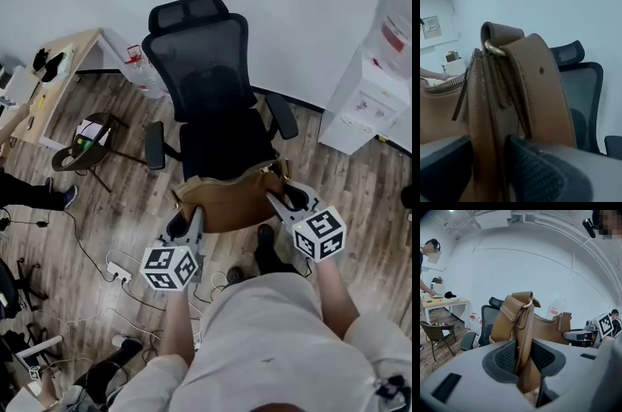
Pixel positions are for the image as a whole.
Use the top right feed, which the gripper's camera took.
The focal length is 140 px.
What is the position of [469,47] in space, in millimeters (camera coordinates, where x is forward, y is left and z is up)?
(2818, 1103, 1143)

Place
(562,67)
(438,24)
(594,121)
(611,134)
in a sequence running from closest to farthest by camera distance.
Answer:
(594,121), (562,67), (611,134), (438,24)

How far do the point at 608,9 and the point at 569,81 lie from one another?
0.508m

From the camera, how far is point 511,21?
57.03 inches

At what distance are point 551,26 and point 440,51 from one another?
314.0 centimetres

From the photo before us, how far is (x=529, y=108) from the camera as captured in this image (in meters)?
0.106

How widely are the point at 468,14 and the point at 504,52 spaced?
2862 mm

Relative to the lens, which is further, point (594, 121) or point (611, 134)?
point (611, 134)

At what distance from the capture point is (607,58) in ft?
2.878

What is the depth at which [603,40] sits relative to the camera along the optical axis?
0.839 meters

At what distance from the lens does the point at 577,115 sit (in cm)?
83.3

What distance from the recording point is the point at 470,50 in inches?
112.17

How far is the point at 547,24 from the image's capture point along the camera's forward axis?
3.656 ft

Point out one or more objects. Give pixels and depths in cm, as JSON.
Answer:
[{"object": "chair", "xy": [587, 88], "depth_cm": 83.8}]

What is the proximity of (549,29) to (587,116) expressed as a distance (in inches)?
29.98

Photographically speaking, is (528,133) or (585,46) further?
(585,46)

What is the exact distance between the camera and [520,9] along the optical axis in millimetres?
1267

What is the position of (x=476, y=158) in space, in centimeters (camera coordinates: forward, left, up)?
(10.2, 3.1, -4.4)
